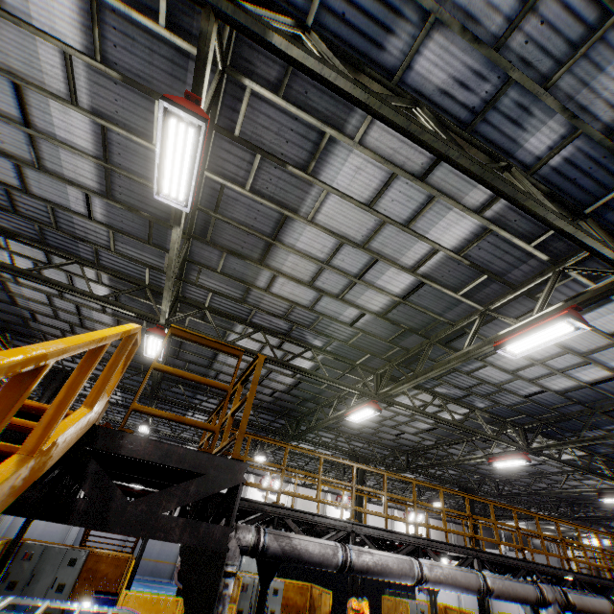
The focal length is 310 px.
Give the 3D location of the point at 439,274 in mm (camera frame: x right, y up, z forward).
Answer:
(3233, 782, 7469)

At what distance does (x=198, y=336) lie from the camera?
4.05 meters

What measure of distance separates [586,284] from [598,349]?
3173 millimetres

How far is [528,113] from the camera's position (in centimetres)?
467

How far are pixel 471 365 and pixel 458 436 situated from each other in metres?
7.77

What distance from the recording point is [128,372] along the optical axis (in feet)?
51.6

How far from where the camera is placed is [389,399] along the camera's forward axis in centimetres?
1117

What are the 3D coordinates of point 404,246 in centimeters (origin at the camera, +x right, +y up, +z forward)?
(220, 138, 695)

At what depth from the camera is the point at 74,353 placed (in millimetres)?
1883

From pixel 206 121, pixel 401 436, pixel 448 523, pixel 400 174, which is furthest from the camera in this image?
pixel 448 523

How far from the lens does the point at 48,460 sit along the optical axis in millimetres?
2215

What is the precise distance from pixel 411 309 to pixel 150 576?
27964 mm

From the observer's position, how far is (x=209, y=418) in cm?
693

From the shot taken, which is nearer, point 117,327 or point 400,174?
point 117,327

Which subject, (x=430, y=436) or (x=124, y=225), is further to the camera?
(x=430, y=436)

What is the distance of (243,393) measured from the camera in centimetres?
1577

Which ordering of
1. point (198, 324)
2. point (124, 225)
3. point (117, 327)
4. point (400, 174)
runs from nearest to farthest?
point (117, 327) < point (400, 174) < point (124, 225) < point (198, 324)

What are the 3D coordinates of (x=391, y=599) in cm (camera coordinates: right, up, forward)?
(415, -1430, 1502)

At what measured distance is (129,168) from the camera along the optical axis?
6.43 metres

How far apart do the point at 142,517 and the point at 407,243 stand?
6.47 m

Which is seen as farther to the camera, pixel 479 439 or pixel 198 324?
pixel 479 439

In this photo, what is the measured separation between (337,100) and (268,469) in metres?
11.2

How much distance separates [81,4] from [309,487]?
34222 millimetres
